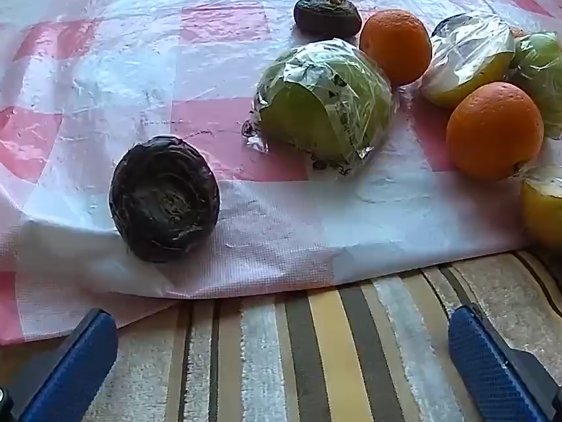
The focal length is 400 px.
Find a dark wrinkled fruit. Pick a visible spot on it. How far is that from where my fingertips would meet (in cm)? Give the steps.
Where the fingertips would meet: at (283, 304), depth ≈ 13.1 cm
Dark wrinkled fruit: at (164, 198), depth ≈ 12.3 cm
Ahead = object depth - fingertip depth = 12.3 - 13.1 = -0.8 cm
Right of the fingertips ≈ -3.7 cm
Down from the fingertips ≈ -3.5 cm
Straight-line distance = sqrt(ahead^2 + right^2 + down^2) = sqrt((-0.8)^2 + (-3.7)^2 + (-3.5)^2) = 5.2 cm
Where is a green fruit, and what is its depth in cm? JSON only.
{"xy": [539, 69], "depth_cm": 16.0}
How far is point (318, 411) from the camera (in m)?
0.09
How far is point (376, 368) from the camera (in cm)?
10.1
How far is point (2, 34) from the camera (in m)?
0.21
